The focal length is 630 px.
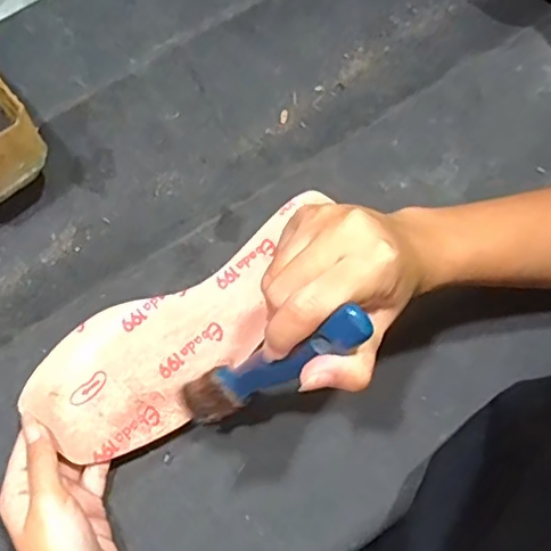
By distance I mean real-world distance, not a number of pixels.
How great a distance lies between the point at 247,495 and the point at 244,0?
1.224 feet

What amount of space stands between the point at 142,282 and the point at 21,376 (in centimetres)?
10.1

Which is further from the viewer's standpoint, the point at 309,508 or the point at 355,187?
the point at 355,187

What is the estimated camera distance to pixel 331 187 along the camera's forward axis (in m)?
0.454

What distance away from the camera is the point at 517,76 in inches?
19.38

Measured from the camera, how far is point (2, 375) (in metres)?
0.404

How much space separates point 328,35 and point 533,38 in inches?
6.01

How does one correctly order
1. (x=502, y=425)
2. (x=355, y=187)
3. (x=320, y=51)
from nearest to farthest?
(x=502, y=425) < (x=355, y=187) < (x=320, y=51)

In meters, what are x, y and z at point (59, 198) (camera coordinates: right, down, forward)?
(-0.168, -0.060, 0.482)

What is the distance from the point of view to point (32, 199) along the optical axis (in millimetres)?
471

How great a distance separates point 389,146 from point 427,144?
0.026m

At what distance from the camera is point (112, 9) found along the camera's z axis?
497 mm

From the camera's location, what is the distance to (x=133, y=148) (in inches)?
19.38

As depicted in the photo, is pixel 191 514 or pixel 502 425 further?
pixel 191 514

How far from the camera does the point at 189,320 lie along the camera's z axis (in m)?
0.400

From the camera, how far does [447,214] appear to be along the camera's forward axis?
1.112 ft

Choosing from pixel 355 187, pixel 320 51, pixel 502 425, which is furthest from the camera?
pixel 320 51

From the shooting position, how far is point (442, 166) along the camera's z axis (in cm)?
46.5

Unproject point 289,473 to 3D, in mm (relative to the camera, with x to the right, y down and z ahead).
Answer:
(8, 123, 394)

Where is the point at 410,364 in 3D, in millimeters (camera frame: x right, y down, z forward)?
(86, 58, 418)

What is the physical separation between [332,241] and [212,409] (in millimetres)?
142

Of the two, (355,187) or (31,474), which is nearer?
(31,474)

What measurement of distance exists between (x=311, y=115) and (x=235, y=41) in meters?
0.084
